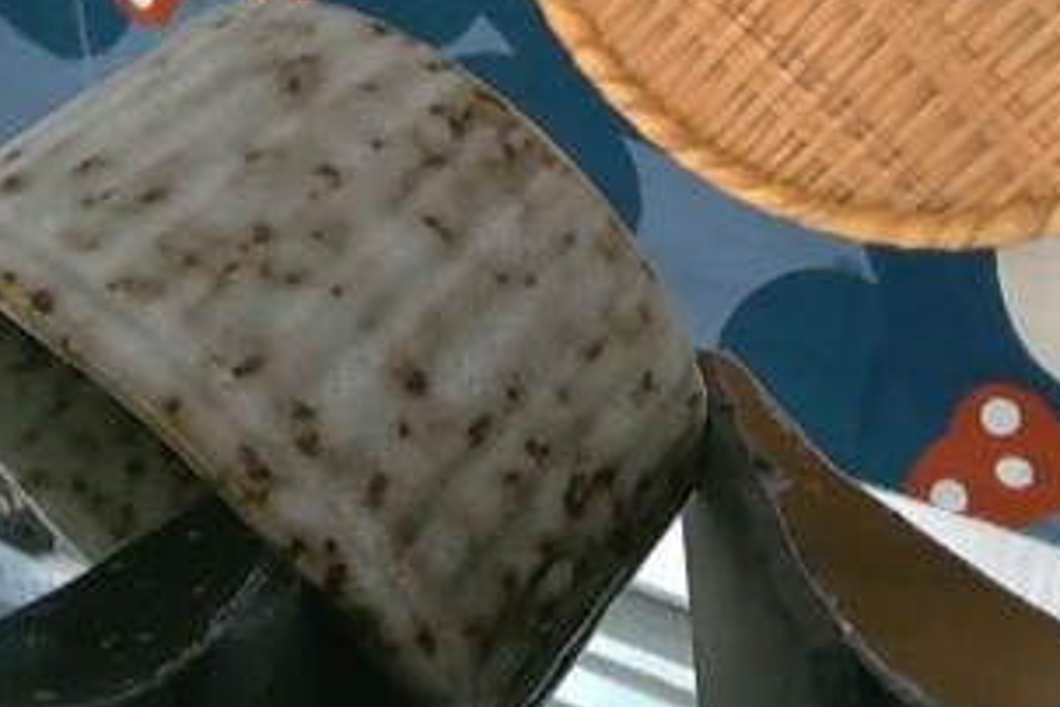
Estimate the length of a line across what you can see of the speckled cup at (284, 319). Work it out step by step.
True size ~ 6.1 cm
Endpoints: (42, 123), (619, 589)
Size in the image = sqrt((619 - 42)**2 + (589 - 123)**2) = 742 px
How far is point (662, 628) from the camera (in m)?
0.435
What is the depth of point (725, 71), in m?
0.315
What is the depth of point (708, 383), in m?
0.132
